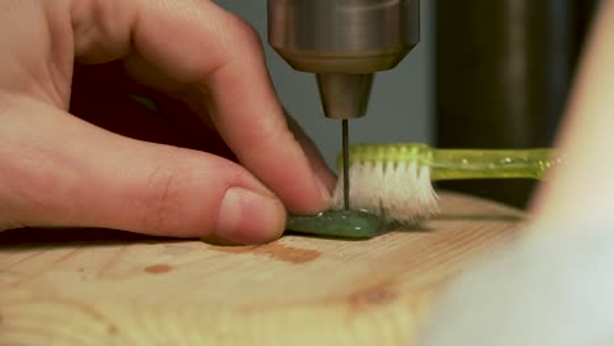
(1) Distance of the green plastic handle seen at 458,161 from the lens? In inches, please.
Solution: 15.8
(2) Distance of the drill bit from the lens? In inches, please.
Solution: 15.8
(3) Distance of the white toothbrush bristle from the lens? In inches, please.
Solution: 15.7
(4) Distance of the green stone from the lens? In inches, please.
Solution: 15.5
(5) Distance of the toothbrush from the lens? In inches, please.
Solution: 15.8
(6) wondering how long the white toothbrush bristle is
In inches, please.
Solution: 1.0
